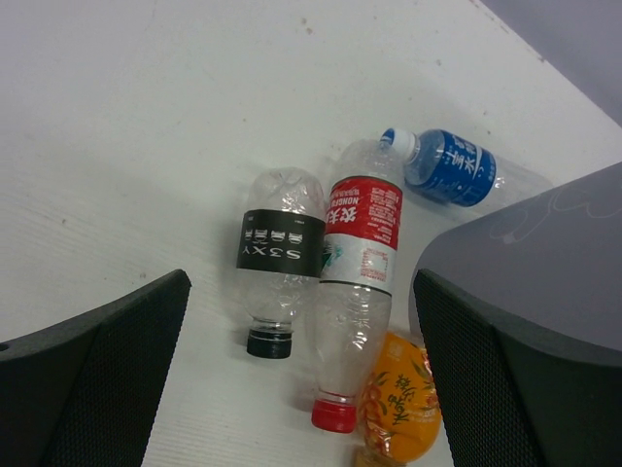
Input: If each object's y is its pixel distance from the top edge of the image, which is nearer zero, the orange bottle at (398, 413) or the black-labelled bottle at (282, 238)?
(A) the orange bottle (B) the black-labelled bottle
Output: (B) the black-labelled bottle
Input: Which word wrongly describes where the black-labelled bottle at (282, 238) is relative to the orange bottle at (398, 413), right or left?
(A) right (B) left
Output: (A) right
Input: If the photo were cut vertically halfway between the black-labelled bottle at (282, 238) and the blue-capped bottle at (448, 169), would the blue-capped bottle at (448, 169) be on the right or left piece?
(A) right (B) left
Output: (A) right
